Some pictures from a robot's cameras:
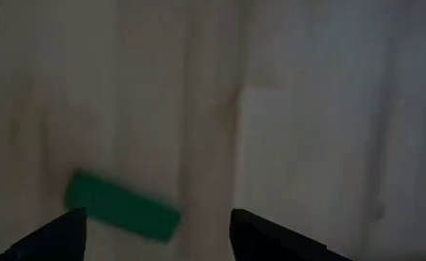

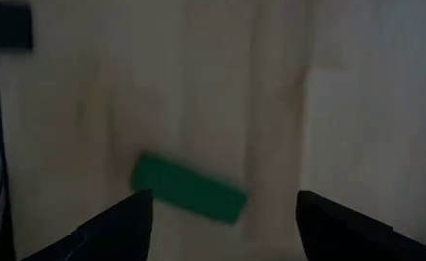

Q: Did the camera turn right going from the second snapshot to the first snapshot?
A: yes
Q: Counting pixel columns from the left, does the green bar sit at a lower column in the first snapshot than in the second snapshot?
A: yes
